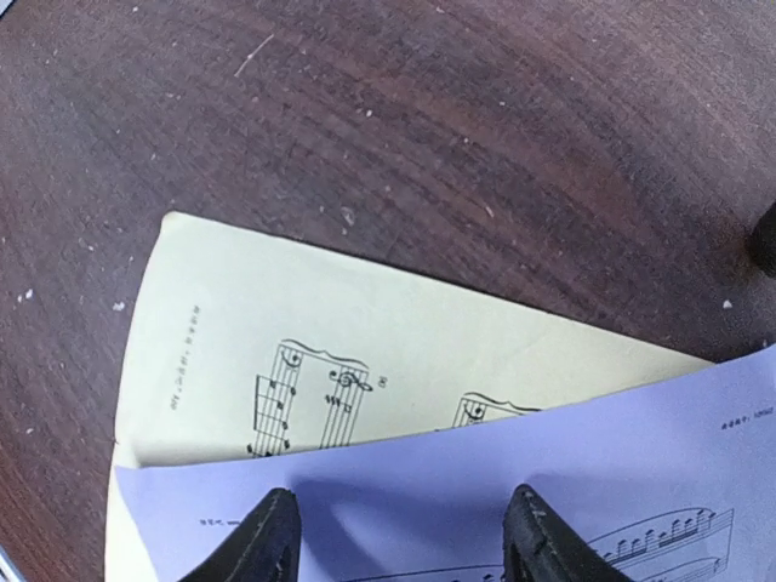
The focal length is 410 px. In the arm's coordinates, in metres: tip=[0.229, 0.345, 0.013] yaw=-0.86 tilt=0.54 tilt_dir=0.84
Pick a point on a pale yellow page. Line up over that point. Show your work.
Pale yellow page: at (273, 346)
Going straight down, the gripper lands at: (401, 505)
Offset right in the image ≈ -0.032 m
Offset up in the image ≈ 0.041 m
Image right, in the arm's axes = (cos(yaw), sin(yaw)) = (cos(-0.86), sin(-0.86)) = (0.652, -0.758)
Image up, in the arm's axes = (-sin(yaw), cos(yaw)) = (0.758, 0.652)
Move = offset right · image right + offset up · image up = -0.032 · (0.652, -0.758) + 0.041 · (0.758, 0.652) = (0.010, 0.051) m
Goal = tip + move = (0.229, 0.345) + (0.010, 0.051) = (0.239, 0.396) m
Length of the move = √(0.010² + 0.051²) = 0.052 m
Already lined up (within 0.02 m)? 0.052 ≥ 0.02, so no
